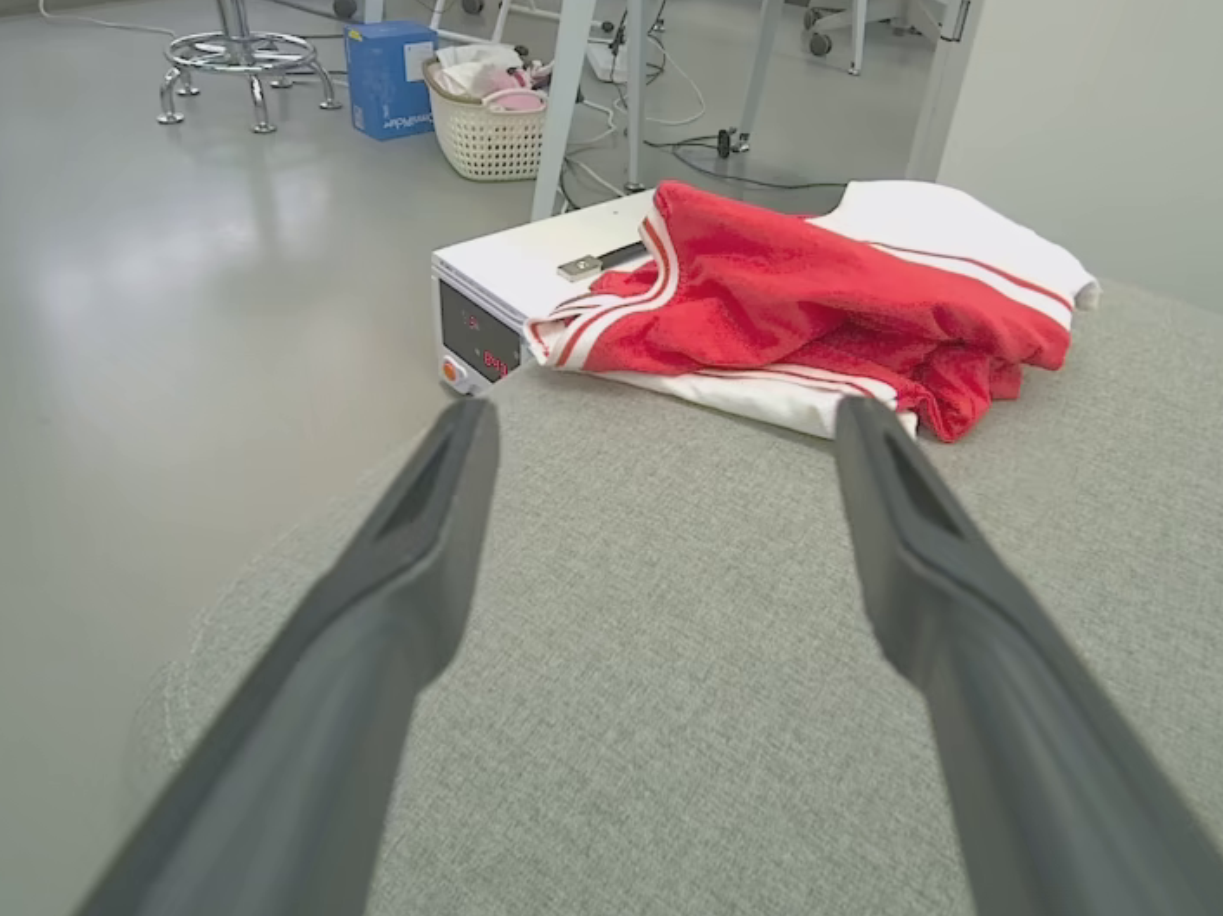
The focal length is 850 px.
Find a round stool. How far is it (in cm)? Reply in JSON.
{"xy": [252, 54], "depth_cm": 166.9}
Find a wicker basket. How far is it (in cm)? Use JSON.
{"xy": [489, 141], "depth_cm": 144.5}
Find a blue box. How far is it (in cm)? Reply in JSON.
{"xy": [390, 45], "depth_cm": 156.1}
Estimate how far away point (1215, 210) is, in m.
0.655
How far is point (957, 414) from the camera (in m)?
0.332
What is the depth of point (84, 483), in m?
0.866
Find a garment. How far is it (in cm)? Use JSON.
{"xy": [898, 300], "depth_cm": 31.7}
